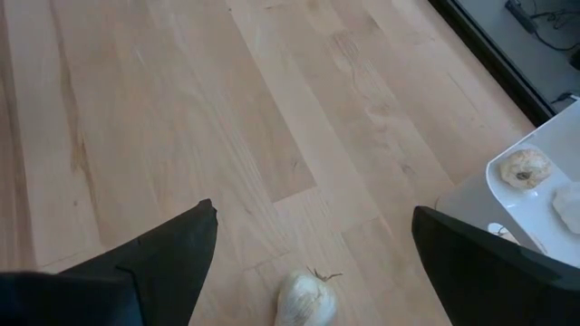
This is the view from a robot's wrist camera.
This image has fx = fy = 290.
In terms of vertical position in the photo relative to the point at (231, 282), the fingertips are further up.
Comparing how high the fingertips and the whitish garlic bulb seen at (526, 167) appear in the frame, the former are lower.
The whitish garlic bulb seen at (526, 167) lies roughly 28 centimetres from the fingertips.
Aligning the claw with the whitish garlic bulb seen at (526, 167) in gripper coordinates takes 22 centimetres right and 5 centimetres down.
